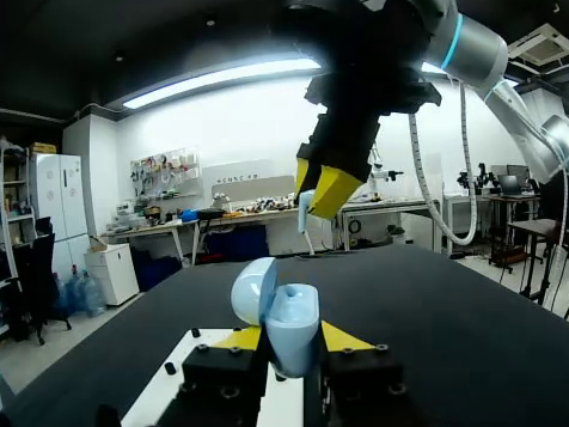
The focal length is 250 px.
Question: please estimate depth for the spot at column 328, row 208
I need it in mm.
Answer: 170 mm from the camera.

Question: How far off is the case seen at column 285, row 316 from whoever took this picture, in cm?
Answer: Looks like 10.4 cm.

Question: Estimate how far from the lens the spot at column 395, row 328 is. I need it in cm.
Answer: That's 27.1 cm.

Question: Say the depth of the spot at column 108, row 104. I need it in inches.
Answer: Around 110.7 in.

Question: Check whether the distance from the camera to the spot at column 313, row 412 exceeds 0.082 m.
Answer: yes

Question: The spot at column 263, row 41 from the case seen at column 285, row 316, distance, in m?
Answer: Best guess: 3.298 m.

